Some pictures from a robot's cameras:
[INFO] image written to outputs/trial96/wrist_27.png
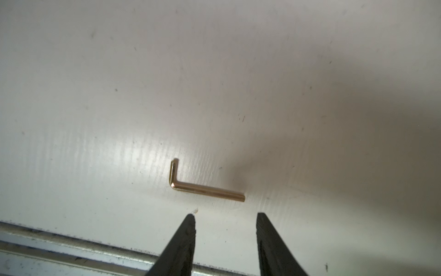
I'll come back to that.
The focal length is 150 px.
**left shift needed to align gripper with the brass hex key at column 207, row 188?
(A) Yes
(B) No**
A

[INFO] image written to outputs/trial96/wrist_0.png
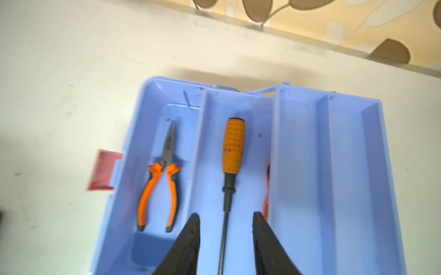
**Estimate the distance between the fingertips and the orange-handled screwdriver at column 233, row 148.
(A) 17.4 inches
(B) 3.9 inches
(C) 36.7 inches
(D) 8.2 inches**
B

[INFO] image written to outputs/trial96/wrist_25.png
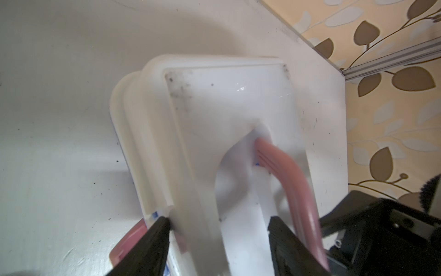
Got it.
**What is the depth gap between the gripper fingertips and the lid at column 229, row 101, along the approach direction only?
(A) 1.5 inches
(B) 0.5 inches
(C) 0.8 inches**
A

